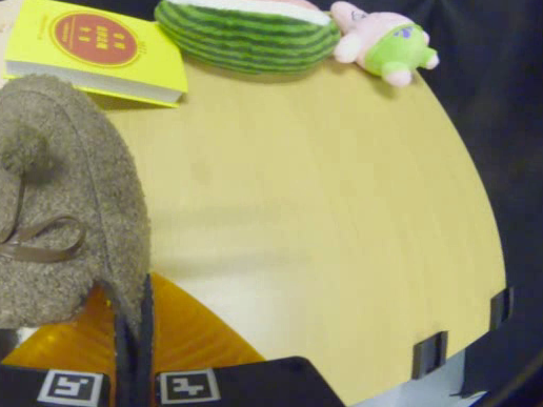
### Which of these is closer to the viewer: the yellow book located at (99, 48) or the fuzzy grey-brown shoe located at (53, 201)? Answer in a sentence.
The fuzzy grey-brown shoe is the nearer one.

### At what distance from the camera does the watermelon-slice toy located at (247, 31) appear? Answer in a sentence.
The camera is 41.2 cm from the watermelon-slice toy located at (247, 31).

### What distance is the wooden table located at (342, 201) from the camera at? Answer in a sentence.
Its depth is about 46.0 cm.

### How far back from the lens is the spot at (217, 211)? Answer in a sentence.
It's about 41.4 cm away.

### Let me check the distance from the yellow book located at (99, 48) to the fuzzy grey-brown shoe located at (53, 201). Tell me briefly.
Somewhere around 38.3 cm.

